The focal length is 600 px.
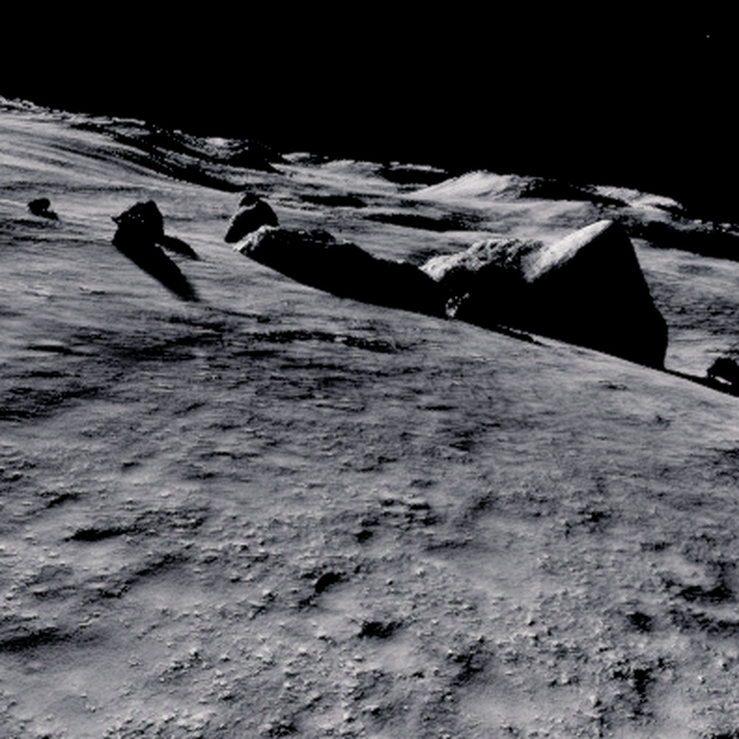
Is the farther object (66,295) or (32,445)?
(66,295)

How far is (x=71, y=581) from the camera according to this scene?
23.0 ft

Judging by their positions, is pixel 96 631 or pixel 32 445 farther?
pixel 32 445

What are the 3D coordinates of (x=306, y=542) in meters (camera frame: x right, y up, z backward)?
(-0.95, -2.60, -8.75)

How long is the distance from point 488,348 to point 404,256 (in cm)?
4901

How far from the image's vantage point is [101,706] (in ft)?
18.1

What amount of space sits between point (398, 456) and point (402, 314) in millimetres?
12634

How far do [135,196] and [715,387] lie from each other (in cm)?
7275

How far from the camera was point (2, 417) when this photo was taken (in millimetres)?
10473

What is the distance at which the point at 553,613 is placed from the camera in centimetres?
833

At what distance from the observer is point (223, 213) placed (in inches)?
3011

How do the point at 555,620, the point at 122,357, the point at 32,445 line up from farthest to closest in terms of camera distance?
1. the point at 122,357
2. the point at 32,445
3. the point at 555,620

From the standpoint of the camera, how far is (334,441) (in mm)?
12145

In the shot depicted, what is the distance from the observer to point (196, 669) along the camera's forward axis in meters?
6.18

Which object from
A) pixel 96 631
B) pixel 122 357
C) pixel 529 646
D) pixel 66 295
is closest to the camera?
pixel 96 631

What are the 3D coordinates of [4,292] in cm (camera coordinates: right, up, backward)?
(-1043, 217, -1664)

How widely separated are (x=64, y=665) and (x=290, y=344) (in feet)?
39.8

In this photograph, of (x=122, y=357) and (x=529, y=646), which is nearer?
(x=529, y=646)

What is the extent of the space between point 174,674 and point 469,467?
7.48 metres

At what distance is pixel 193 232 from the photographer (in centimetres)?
5886

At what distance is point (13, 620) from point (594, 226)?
33.7m

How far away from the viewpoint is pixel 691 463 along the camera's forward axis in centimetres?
1468

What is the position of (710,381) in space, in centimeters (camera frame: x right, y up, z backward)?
(1542, -65, -2809)
